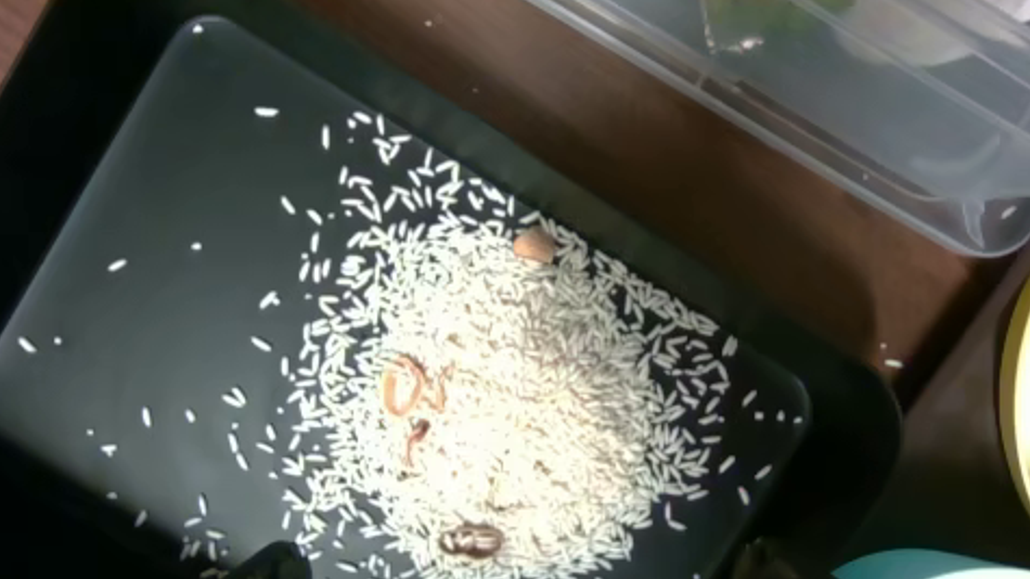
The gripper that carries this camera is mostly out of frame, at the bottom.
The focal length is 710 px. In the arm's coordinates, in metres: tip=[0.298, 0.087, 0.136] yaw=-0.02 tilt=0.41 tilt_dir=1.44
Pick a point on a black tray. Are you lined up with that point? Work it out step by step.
Black tray: pixel (5, 523)
Spot straight below the gripper: (494, 413)
Offset right in the picture ≈ -0.153 m
Offset up in the picture ≈ -0.035 m
Picture right, in the arm's axes = (cos(yaw), sin(yaw)) = (cos(-0.02), sin(-0.02)) = (1.000, -0.020)
Picture up, in the arm's axes = (-sin(yaw), cos(yaw)) = (0.020, 1.000)
Move = offset right × picture right + offset up × picture up = -0.153 × (1.000, -0.020) + (-0.035) × (0.020, 1.000) = (-0.154, -0.032) m
Goal = tip + move = (0.298, 0.087) + (-0.154, -0.032) = (0.144, 0.055) m
Length of the move = √((-0.154)² + (-0.032)²) = 0.157 m
Lined up (within 0.02 m)? 0.157 ≥ 0.02, so no
